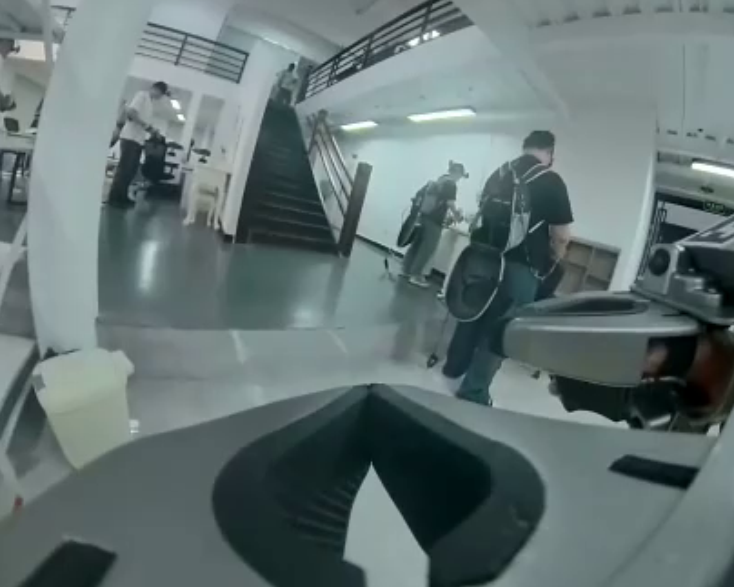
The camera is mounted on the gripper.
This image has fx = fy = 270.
At what distance from the camera does the spot at (251,149) appear?
Roughly 2.53 m.
How far is the spot at (415,298) from where the picture was taken?
Roughly 2.72 m.
Going by depth from the camera, is the spot at (386,169) the nearer one relative to the spot at (446,37)?
No.
Looking at this photo, what's the depth of the spot at (442,313)?
Roughly 2.49 m.
